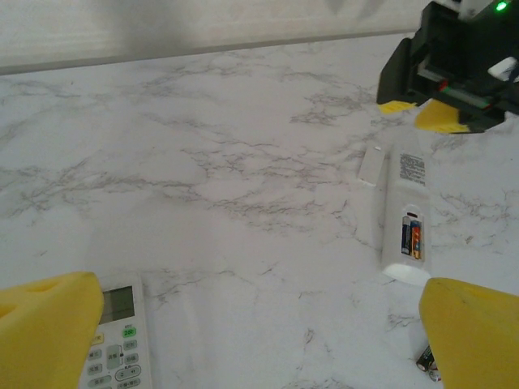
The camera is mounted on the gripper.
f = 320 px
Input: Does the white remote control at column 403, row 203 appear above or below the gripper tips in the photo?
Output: above
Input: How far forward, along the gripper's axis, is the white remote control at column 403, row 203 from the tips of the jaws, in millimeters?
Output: 242
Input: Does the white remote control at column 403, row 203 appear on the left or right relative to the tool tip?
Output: right
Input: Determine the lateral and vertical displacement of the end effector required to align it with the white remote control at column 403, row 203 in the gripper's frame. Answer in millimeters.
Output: right by 159 and down by 114
